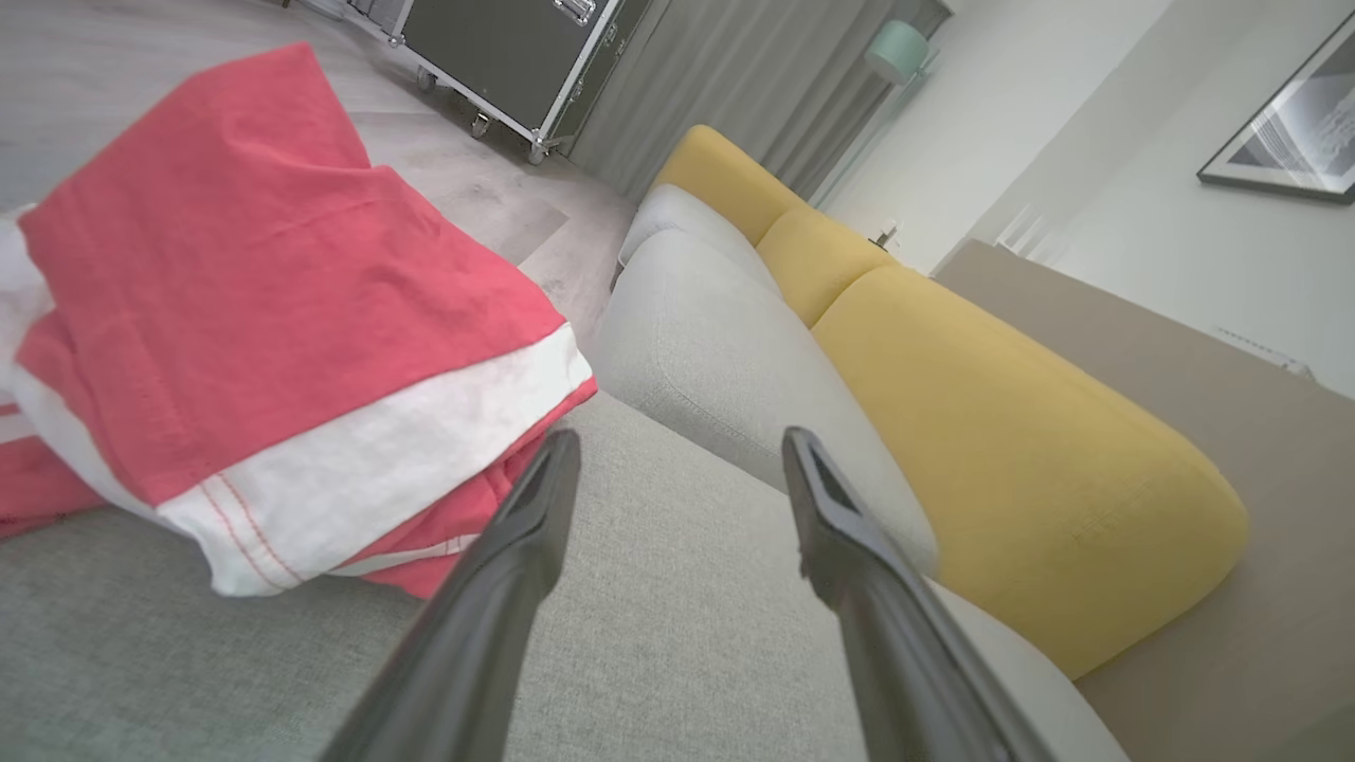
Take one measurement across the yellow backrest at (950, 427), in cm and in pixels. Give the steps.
True span ≈ 110.6 cm
Endpoints: (813, 327), (1192, 604)
Apparent span = √((1192 − 813)² + (604 − 327)²) = 469 px
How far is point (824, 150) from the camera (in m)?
3.286
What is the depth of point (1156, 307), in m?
1.342
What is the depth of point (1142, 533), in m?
0.677
